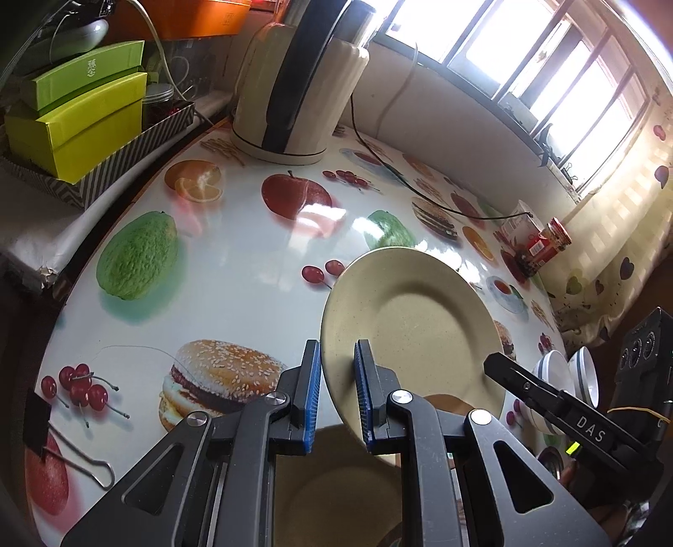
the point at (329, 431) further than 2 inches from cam Yes
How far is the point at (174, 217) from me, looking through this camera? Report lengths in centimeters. 20.1 centimeters
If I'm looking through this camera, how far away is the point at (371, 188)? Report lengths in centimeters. 35.4 centimeters
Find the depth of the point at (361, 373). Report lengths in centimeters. 9.5 centimeters
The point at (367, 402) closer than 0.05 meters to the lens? No
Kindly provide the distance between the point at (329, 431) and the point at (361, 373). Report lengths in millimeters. 87 millimeters
